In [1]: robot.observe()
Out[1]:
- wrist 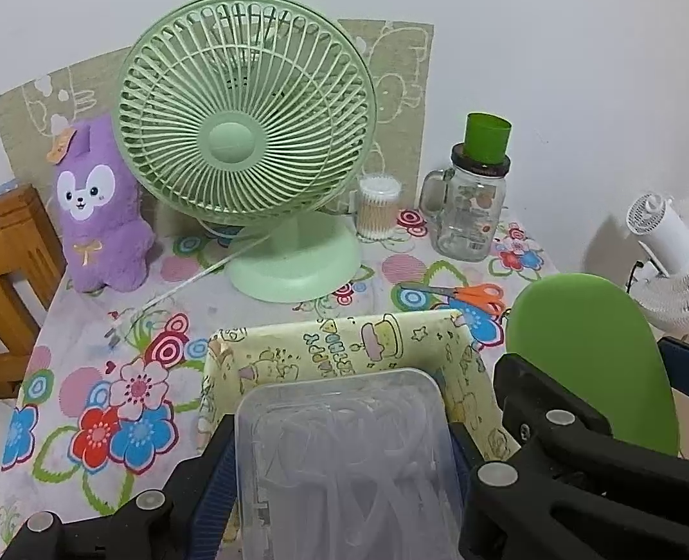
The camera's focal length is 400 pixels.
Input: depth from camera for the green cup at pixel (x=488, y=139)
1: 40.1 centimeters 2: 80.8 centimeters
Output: 1
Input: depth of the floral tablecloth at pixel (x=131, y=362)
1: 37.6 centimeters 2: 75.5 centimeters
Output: 1
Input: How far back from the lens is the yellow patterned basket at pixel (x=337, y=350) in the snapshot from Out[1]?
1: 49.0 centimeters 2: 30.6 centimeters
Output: 2
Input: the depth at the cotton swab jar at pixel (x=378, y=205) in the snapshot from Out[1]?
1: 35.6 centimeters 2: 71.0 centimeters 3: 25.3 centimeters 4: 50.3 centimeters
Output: 4
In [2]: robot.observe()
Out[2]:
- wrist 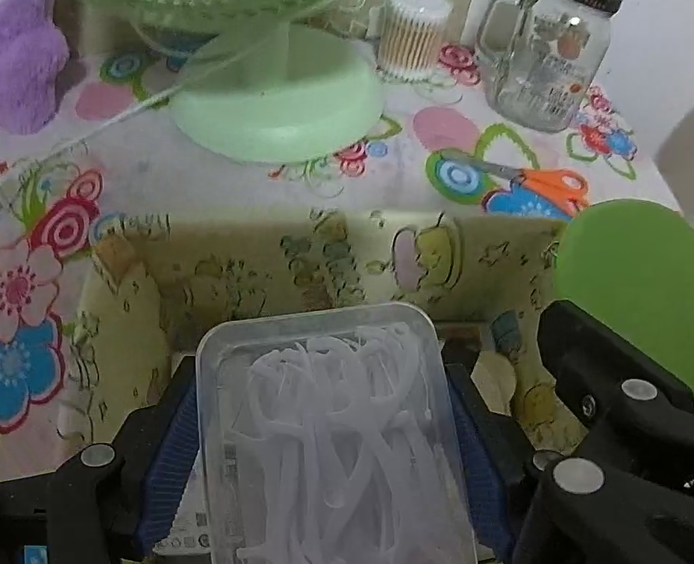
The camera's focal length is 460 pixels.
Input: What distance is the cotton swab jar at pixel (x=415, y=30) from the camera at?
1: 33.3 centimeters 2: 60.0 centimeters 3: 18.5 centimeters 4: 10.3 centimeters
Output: 1
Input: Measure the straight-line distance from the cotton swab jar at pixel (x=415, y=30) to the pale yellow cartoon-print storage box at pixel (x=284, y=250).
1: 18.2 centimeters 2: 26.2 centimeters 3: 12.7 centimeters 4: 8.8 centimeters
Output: 2
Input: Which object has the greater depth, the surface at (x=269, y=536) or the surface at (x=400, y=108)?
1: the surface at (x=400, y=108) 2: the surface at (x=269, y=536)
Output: 1
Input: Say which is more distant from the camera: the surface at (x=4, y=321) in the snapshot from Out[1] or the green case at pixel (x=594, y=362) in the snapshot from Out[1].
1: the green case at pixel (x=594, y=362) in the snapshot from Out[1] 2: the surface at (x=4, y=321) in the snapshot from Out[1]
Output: 2
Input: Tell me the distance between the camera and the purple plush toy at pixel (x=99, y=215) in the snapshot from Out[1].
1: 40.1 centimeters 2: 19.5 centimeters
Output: 1
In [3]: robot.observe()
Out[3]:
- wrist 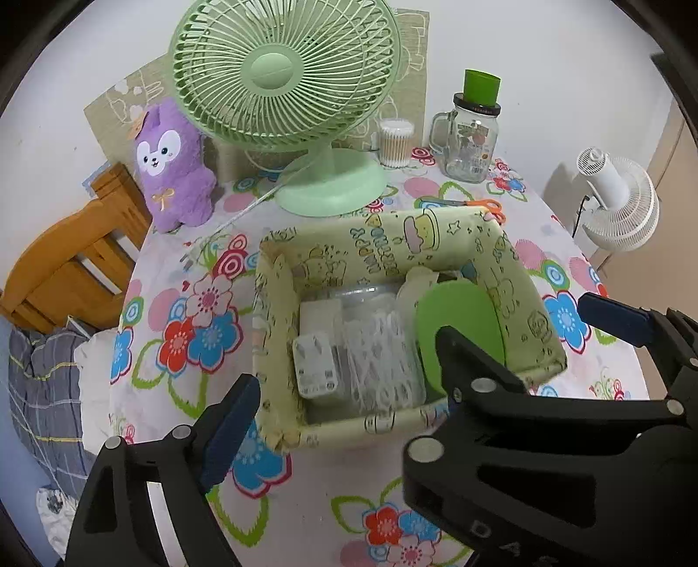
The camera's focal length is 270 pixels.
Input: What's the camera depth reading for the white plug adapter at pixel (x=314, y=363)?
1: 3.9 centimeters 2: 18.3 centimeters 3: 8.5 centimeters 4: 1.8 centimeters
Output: 2
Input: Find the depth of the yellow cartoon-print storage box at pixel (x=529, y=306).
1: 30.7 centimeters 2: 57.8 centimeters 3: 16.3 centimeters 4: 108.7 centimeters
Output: 3
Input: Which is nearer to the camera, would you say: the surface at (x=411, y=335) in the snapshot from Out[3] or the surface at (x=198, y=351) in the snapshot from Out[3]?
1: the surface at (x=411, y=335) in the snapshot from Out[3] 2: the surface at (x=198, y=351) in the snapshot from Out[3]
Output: 1
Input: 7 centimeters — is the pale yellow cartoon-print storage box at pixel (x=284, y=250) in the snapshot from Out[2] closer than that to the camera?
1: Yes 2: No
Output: 2
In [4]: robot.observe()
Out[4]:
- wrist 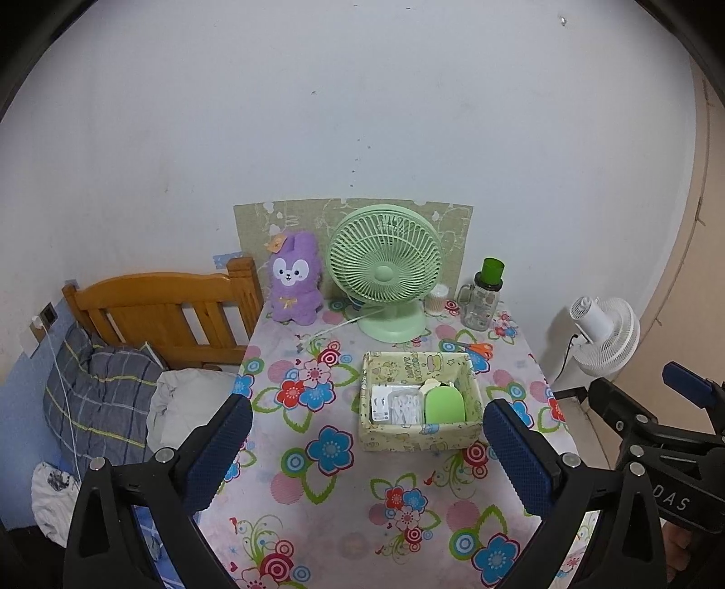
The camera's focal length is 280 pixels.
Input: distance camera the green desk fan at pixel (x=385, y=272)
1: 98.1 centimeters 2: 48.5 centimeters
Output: 2
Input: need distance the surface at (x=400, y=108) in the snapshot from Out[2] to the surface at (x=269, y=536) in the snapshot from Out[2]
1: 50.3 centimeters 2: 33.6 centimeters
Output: 2
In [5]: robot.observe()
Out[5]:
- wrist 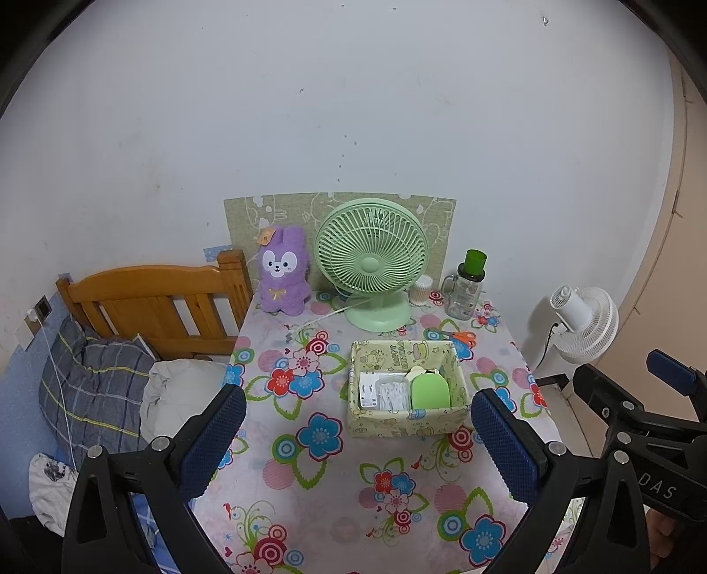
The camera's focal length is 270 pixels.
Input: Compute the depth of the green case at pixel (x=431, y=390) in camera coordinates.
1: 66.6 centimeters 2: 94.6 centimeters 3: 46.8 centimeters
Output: 3
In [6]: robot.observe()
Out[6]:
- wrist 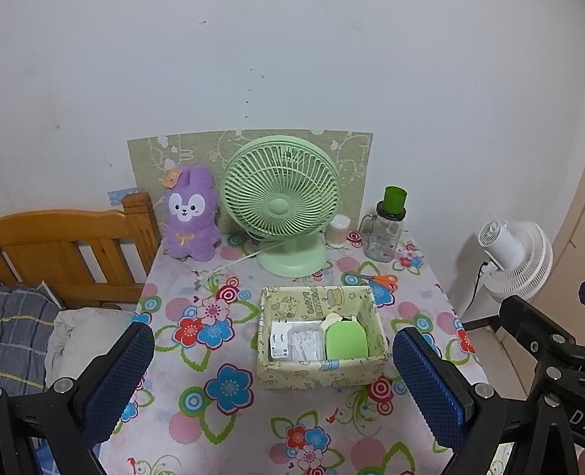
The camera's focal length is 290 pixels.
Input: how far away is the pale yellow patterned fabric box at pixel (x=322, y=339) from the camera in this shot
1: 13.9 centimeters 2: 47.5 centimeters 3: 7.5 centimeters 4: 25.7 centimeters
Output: 2
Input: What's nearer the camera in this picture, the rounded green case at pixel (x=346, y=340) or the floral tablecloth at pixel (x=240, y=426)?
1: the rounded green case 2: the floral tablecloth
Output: 2
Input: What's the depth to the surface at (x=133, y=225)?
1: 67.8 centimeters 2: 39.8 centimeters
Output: 1
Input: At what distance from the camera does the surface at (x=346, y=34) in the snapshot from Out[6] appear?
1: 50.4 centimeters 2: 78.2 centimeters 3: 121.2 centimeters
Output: 1
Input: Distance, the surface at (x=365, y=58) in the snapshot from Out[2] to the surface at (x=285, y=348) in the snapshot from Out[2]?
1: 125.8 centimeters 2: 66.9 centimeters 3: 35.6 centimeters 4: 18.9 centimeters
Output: 3
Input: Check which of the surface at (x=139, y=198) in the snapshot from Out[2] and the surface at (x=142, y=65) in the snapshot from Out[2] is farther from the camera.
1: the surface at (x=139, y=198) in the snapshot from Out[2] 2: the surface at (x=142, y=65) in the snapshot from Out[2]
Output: 2
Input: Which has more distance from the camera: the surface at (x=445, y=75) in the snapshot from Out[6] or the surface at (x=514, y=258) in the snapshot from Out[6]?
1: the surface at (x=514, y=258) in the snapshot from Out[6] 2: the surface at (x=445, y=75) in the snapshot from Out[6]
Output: 1
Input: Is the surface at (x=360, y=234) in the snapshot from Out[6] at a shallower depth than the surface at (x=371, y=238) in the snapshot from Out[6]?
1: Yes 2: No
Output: 2
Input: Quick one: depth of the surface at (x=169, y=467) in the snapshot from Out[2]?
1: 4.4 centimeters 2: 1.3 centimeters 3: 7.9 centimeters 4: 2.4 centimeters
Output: 3
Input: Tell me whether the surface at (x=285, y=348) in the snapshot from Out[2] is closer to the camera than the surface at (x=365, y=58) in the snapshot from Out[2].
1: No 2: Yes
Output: 2
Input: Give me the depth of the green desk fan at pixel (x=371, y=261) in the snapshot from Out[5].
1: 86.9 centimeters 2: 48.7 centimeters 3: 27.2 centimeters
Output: 2
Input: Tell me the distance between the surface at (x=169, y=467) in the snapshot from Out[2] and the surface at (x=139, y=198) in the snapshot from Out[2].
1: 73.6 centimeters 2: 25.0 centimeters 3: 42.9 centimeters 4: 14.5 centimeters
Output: 2
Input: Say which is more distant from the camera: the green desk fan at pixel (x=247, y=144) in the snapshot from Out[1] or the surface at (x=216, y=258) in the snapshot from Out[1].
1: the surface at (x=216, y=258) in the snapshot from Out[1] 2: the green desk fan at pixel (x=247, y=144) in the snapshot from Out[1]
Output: 1
